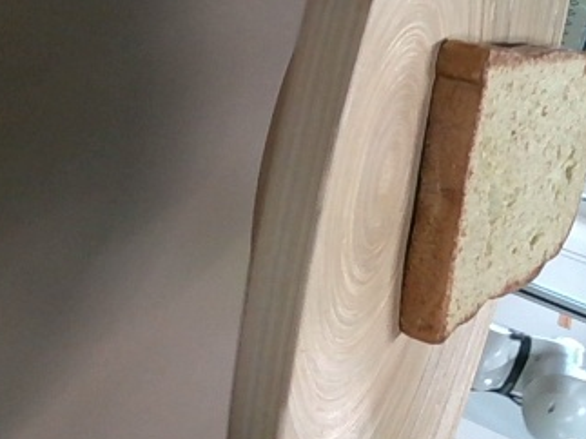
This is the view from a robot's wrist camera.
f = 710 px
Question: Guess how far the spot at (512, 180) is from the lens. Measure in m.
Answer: 0.253 metres

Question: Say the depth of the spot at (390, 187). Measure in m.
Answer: 0.210 metres

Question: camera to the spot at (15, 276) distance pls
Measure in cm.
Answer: 29.7 centimetres

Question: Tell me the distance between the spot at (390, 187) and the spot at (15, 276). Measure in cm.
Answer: 17.3 centimetres

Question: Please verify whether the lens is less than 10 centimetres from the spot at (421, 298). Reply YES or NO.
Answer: NO

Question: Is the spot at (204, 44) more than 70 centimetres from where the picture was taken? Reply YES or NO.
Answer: NO

